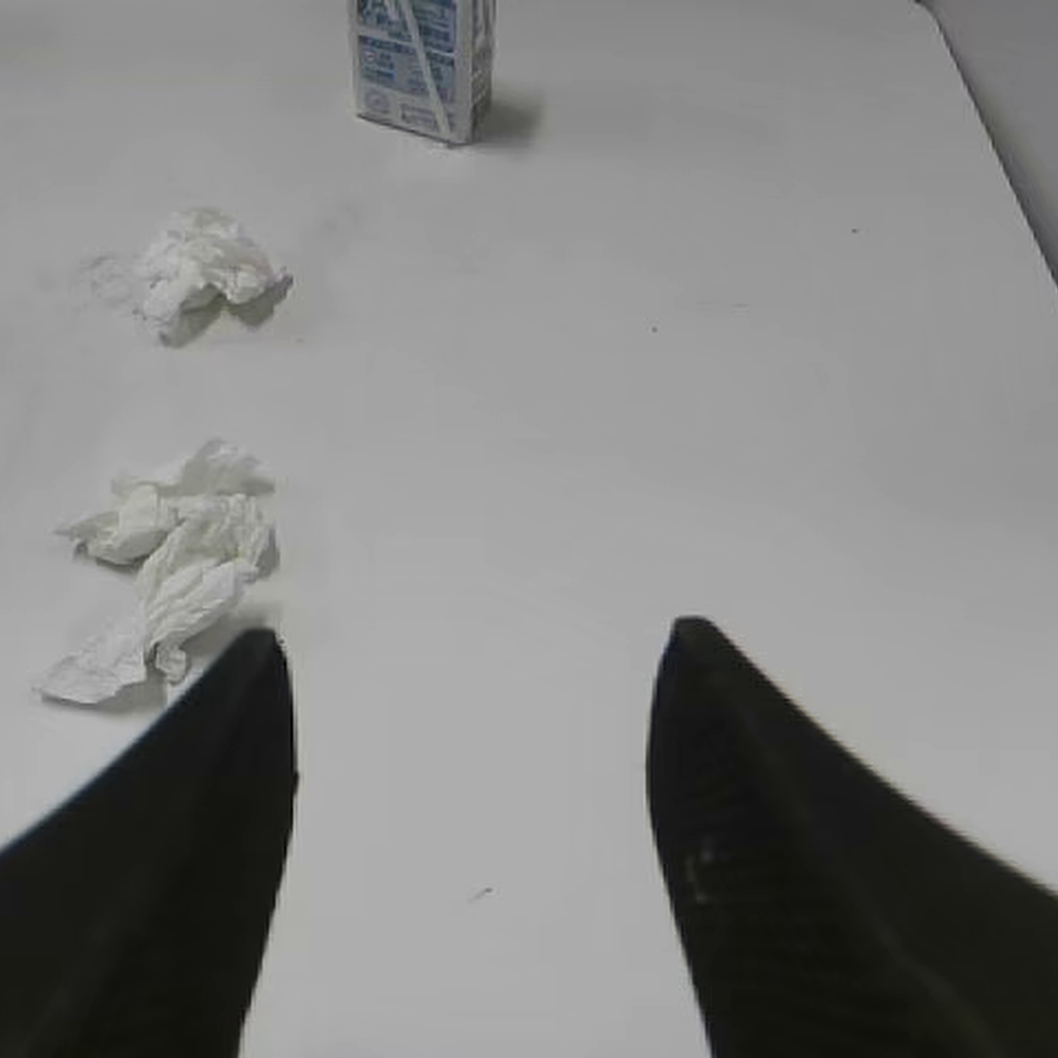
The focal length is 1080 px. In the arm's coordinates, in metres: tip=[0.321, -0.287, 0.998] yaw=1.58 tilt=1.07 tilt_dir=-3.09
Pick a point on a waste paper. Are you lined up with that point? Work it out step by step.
Waste paper: at (173, 563)
Going straight down, the gripper lands at: (528, 1050)
Offset right in the picture ≈ -0.114 m
Offset up in the picture ≈ 0.150 m
Picture right, in the arm's axes = (cos(yaw), sin(yaw)) = (cos(1.58), sin(1.58)) = (-0.009, 1.000)
Picture up, in the arm's axes = (-sin(yaw), cos(yaw)) = (-1.000, -0.009)
Move = offset right · picture right + offset up · picture up = -0.114 · (-0.009, 1.000) + 0.150 · (-1.000, -0.009) = (-0.149, -0.115) m
Goal = tip + move = (0.321, -0.287) + (-0.149, -0.115) = (0.172, -0.402) m
Distance to move = √((-0.149)² + (-0.115)²) = 0.188 m
Lined up (within 0.02 m)? 0.188 ≥ 0.02, so no
